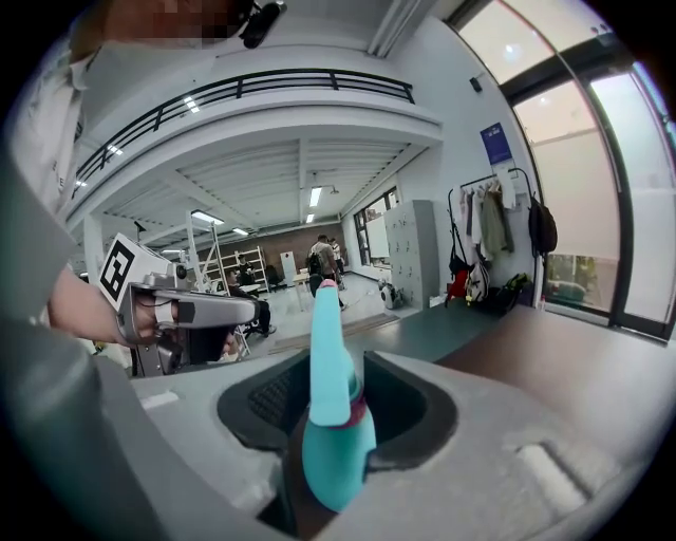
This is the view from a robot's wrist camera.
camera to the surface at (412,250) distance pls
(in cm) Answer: 239 cm
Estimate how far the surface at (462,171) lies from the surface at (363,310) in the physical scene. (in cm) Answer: 270 cm
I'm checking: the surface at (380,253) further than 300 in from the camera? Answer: No
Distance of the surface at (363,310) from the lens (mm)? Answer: 2975 mm
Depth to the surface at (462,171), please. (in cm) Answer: 155 cm
